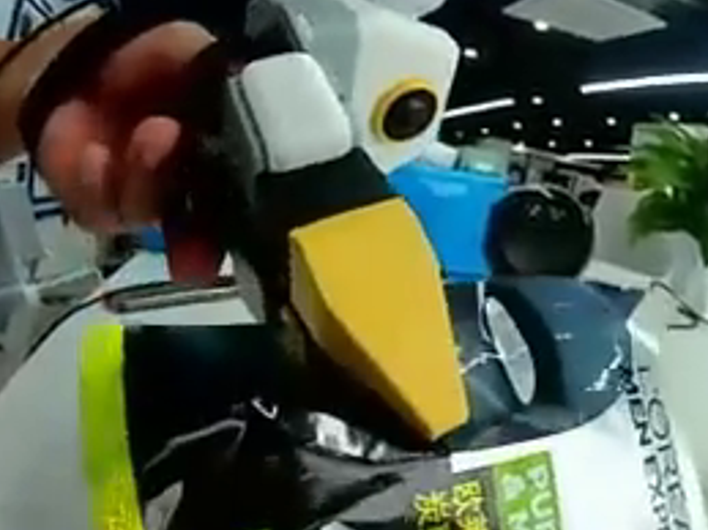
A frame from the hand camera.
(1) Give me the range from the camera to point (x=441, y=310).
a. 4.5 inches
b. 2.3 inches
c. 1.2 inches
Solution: a
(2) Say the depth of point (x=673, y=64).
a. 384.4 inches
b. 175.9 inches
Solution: b
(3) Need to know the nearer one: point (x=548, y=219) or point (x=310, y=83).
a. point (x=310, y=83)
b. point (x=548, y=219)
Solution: a
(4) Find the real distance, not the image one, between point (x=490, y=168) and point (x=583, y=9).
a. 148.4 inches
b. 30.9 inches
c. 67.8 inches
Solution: a
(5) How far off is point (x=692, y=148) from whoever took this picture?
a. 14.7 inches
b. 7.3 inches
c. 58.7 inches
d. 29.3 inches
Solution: d
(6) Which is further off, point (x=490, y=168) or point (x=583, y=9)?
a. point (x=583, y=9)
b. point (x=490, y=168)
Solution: a
